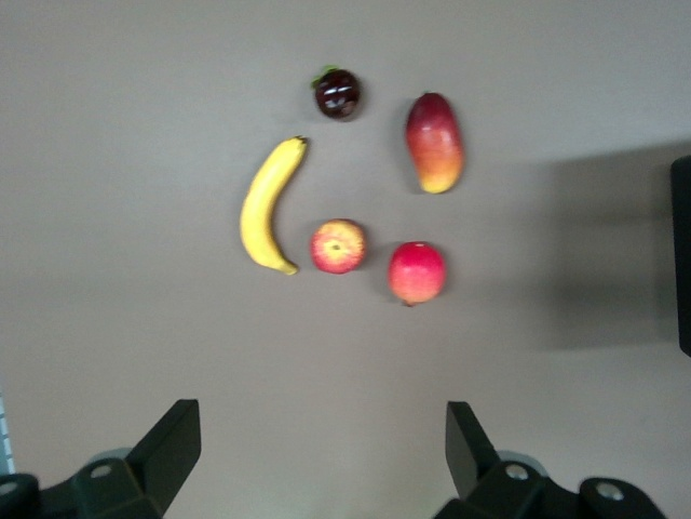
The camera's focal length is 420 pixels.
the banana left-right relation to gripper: left
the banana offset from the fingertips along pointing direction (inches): 16.4
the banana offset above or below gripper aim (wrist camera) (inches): 4.1 up
